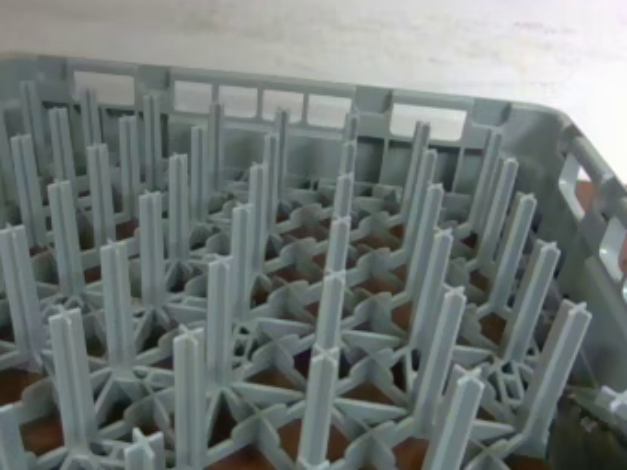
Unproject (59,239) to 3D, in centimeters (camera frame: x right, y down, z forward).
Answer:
(-15.7, 0.3, 35.6)

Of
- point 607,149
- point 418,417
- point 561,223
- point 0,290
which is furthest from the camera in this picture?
point 607,149

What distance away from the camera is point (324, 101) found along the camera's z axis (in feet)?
1.744

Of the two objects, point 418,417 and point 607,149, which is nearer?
point 418,417

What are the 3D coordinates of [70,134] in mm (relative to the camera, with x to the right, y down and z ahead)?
(-202, -83, 479)

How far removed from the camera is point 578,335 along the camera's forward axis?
0.280 m

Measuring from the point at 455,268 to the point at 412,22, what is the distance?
256 mm

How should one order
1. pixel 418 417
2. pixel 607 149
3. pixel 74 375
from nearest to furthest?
pixel 74 375, pixel 418 417, pixel 607 149

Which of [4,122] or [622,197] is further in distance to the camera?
[4,122]

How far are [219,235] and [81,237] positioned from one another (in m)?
0.103

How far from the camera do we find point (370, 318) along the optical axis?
1.245ft

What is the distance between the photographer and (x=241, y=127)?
52.2 centimetres

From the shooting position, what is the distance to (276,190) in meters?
0.477

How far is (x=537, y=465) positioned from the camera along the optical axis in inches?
11.90

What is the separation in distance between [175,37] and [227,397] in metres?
0.399

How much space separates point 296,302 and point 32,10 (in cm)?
43.0

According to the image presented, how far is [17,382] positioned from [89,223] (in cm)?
15.0

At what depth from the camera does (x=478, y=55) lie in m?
0.568

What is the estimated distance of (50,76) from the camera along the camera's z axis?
521mm

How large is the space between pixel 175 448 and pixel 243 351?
90mm

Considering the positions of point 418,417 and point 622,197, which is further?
point 622,197

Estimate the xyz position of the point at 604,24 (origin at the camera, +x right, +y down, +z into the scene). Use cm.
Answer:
(25.7, -18.8, 54.6)

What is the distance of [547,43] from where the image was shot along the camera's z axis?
0.557 meters
